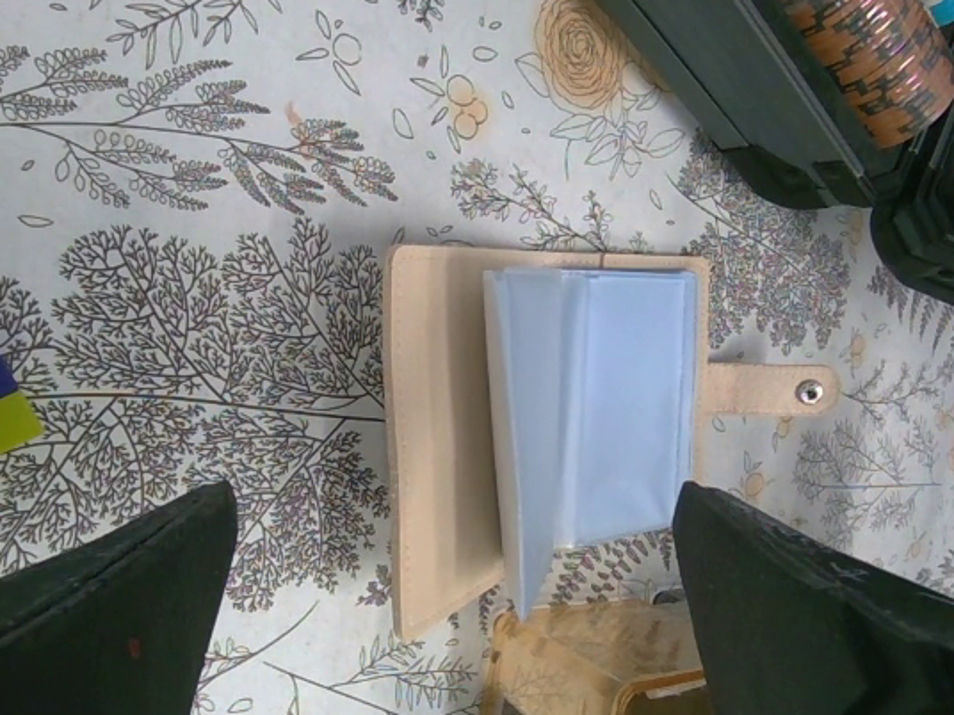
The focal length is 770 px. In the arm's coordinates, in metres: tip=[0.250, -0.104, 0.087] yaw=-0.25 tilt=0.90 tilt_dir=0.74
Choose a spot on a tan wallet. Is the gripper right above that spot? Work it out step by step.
Tan wallet: pixel (549, 418)
Going straight down, the gripper lands at: (300, 438)
Gap right in the picture: about 0.074 m
Gap up in the picture: about 0.001 m
Picture right, in the arm's axes = (cos(yaw), sin(yaw)) = (cos(-0.25), sin(-0.25)) = (0.969, -0.247)
Picture up, in the arm's axes = (-sin(yaw), cos(yaw)) = (0.247, 0.969)
Move = gap right * picture right + gap up * picture up = 0.074 * (0.969, -0.247) + 0.001 * (0.247, 0.969) = (0.072, -0.017) m
New position = tip + move = (0.250, -0.104) + (0.072, -0.017) = (0.322, -0.121) m
Distance to move = sqrt(0.072^2 + (-0.017)^2) = 0.074 m
Lined up (within 0.02 m)? 0.074 >= 0.02, so no
